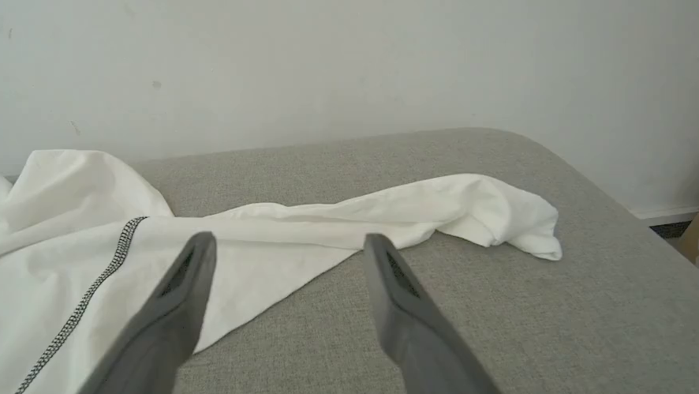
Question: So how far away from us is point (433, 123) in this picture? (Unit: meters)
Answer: Approx. 0.57 m

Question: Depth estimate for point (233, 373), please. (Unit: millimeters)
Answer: Approx. 198 mm

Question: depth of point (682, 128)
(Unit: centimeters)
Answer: Approx. 66 cm

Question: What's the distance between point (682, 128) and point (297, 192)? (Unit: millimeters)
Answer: Approx. 654 mm

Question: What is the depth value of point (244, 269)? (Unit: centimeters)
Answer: Approx. 25 cm

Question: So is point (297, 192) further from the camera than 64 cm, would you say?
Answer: No

